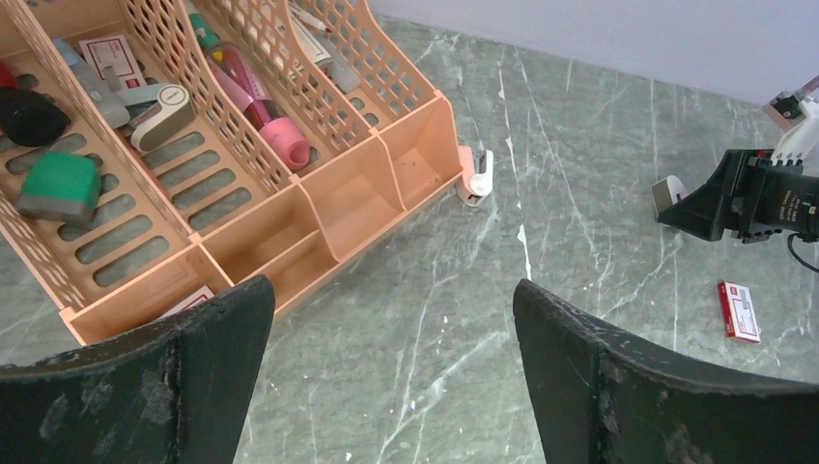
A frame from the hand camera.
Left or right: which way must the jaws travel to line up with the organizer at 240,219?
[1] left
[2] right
[1] left

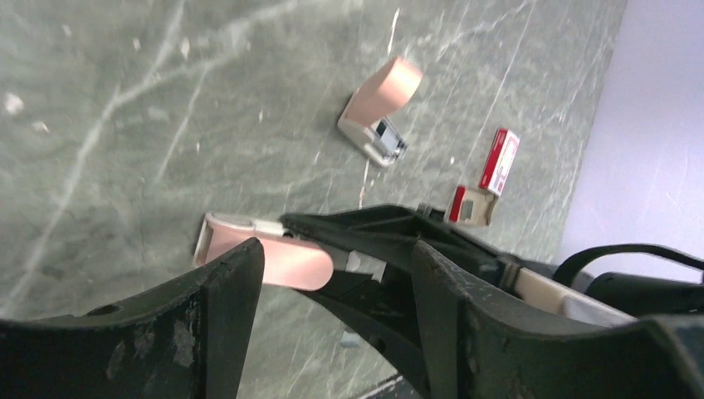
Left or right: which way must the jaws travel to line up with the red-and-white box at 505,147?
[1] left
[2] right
[2] right

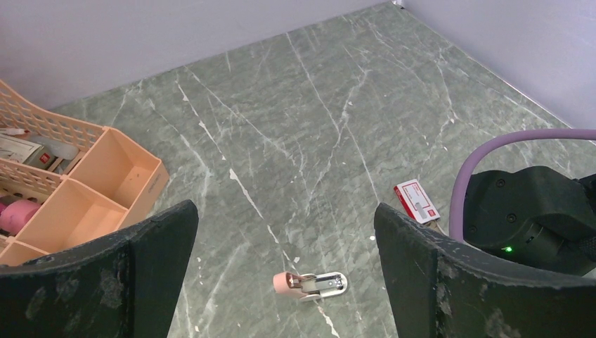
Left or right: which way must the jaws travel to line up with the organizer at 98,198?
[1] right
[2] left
[2] left

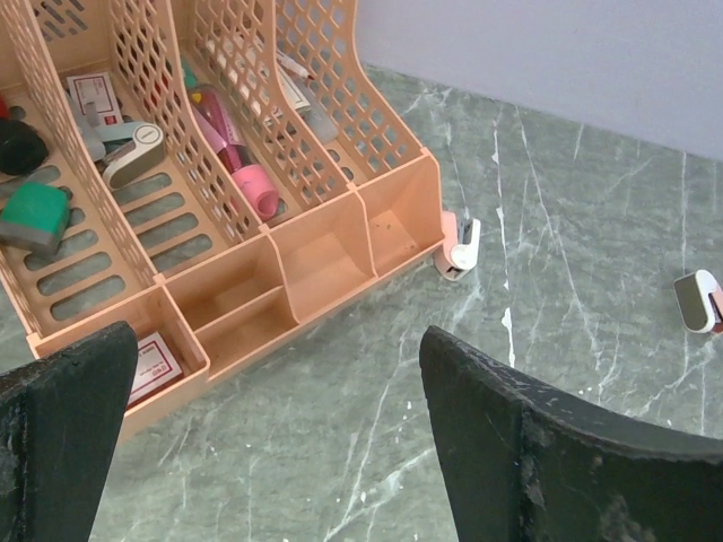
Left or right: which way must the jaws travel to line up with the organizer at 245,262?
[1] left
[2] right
[1] left

